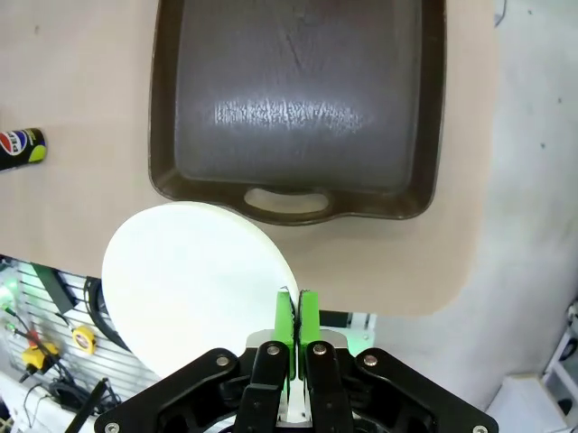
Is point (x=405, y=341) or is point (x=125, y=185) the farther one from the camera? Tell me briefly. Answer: Point (x=405, y=341) is the more distant one.
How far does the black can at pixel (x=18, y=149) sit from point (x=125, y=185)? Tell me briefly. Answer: Approximately 15.5 centimeters.
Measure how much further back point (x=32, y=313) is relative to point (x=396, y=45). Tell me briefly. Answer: 34.6 centimeters.
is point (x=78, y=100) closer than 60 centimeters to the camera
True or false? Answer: true
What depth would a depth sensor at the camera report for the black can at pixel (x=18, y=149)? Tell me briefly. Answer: Looks like 29.2 centimeters.
